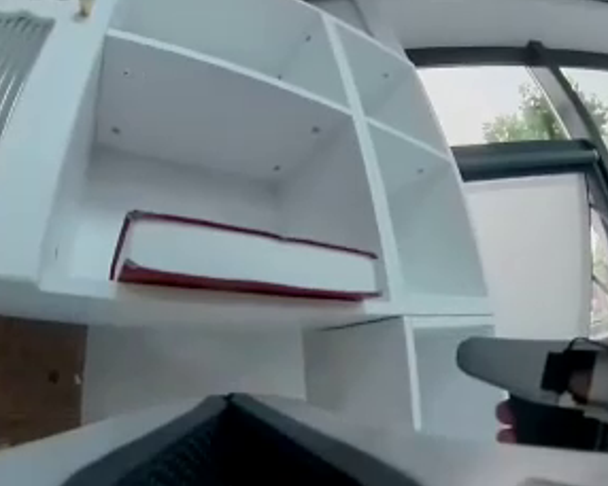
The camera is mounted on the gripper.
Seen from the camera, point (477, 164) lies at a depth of 1291 millimeters.
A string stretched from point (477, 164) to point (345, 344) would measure 1127 millimeters.
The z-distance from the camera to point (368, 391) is 445 millimeters.
